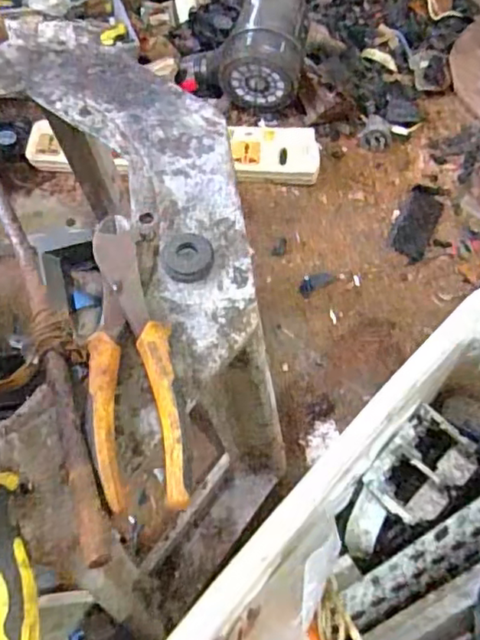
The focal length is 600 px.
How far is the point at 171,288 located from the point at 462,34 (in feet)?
2.57

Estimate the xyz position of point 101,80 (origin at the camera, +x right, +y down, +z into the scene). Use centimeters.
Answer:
(-10.5, -18.1, 42.7)

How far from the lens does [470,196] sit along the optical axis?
0.80 m

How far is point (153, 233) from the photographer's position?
0.38m

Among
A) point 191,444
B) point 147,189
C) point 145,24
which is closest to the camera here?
point 147,189

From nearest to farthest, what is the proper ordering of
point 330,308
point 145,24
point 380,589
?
point 380,589
point 330,308
point 145,24

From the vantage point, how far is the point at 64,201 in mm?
796

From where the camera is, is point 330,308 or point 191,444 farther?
point 330,308

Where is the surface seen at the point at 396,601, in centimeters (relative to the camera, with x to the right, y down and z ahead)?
(11.2, 20.4, 48.4)

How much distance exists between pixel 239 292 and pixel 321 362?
393mm

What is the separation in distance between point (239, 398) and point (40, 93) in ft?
0.89

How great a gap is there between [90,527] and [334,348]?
505 mm

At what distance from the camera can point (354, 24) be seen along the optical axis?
3.001ft

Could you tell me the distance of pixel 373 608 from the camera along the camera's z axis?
481mm

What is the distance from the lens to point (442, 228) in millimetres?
796

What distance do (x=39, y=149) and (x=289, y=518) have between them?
0.63 meters

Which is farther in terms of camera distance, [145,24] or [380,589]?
[145,24]

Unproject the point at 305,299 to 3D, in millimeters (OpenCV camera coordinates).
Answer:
(77, -31, 757)

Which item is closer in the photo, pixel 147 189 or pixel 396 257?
pixel 147 189

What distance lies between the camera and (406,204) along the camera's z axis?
81.0cm

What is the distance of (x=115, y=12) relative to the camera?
0.84 meters

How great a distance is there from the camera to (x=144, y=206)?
38.8 cm

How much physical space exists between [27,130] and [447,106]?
0.61 metres
